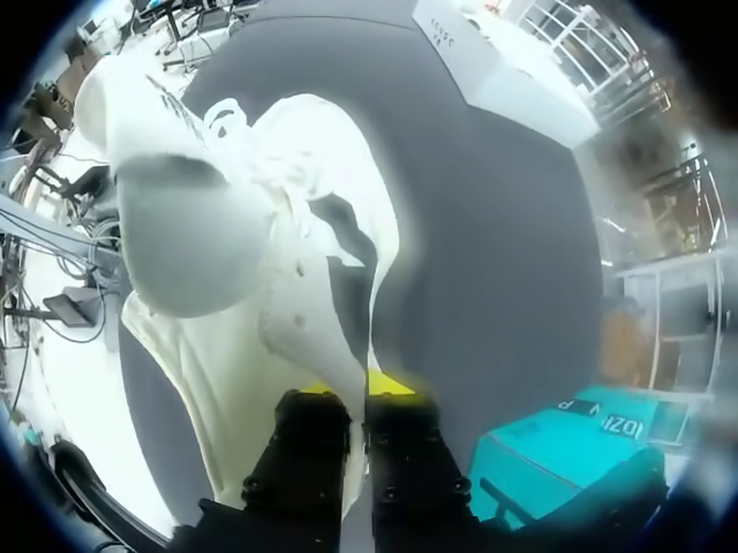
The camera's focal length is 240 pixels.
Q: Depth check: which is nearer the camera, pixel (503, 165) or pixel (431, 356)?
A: Pixel (431, 356)
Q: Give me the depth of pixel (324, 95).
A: 22.4 cm
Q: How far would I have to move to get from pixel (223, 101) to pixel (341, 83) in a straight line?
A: 14.9 cm
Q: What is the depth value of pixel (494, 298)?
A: 22.4 cm
